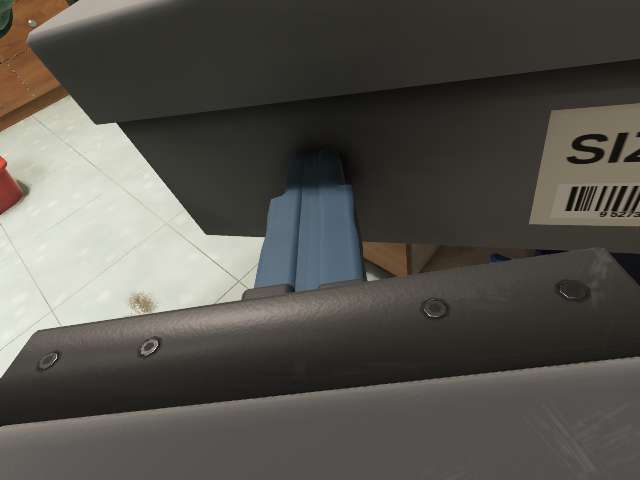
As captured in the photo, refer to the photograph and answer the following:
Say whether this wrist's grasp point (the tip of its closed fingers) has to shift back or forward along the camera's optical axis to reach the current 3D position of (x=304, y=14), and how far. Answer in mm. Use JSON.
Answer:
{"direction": "back", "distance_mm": 53}

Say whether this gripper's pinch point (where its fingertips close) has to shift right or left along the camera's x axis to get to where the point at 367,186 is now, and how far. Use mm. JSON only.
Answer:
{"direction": "right", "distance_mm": 20}

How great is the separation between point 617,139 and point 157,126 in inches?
6.52

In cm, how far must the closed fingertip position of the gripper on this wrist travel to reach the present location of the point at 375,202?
2.8

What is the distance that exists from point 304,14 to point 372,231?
0.10 metres

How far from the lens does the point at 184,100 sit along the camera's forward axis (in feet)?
0.43

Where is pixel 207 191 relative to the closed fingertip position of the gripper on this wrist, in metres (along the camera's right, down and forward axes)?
(-0.056, 0.003, 0.035)

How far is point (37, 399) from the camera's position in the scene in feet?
0.21

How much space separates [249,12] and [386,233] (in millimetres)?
105

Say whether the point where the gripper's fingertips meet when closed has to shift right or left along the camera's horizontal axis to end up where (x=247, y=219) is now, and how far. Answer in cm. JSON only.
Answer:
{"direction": "left", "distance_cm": 3.7}

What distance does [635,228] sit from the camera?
0.429ft

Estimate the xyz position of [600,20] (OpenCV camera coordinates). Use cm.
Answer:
(6.1, -4.8, 8.1)

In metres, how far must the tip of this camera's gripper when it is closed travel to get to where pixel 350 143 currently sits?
0.02

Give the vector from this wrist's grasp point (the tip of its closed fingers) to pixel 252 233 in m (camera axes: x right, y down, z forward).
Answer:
(-0.037, 0.023, 0.054)

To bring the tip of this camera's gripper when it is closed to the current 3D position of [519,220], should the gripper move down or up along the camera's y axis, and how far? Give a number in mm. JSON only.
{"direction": "down", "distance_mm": 20}

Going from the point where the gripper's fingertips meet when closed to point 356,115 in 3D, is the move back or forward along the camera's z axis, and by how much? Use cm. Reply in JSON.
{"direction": "back", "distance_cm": 2.4}

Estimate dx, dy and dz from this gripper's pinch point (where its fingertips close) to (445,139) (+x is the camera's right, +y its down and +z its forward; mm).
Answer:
(43, -7, -26)

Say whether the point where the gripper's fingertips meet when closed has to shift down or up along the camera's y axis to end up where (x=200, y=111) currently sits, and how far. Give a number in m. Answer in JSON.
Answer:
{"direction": "up", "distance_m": 0.020}

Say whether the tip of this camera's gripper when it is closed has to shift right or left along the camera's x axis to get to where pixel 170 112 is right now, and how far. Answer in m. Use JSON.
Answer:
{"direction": "left", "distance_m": 0.055}

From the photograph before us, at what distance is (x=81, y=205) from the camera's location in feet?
4.55
